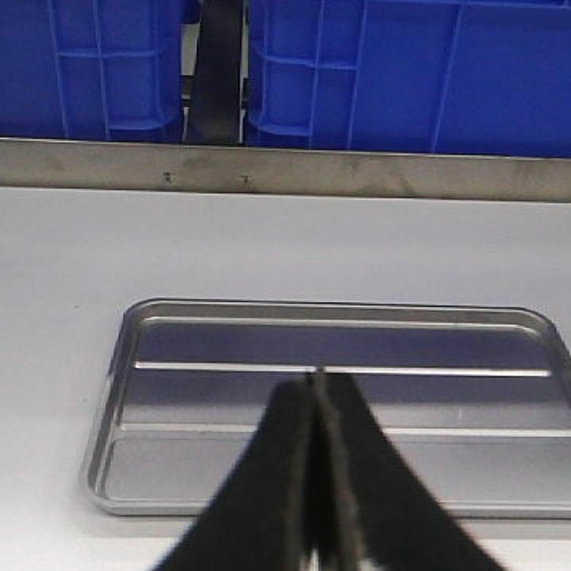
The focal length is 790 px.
left or right for the tray @ (434, 400)
Right.
If we only count the gripper's forward direction, how far is the tray @ (434, 400) from the fingertips? (in inches)
About 9.4 inches.
